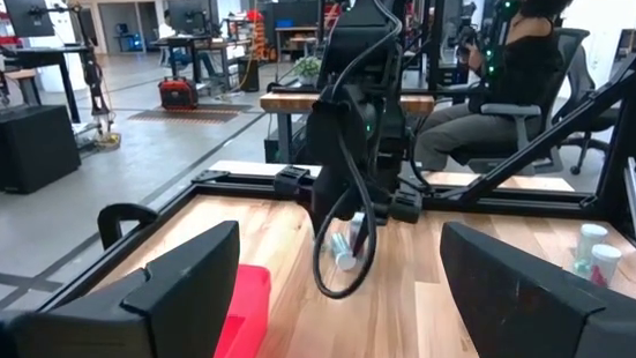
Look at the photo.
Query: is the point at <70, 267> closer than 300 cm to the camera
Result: Yes
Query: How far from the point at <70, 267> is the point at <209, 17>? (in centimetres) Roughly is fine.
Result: Just about 382 cm.
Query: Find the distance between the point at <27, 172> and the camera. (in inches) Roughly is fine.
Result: The depth is 113 in.
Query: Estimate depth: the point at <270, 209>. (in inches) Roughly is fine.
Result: 28 in.
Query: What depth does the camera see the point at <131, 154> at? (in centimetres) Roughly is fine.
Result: 371 cm, roughly.
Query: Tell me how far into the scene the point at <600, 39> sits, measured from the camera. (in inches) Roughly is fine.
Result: I'd estimate 161 in.
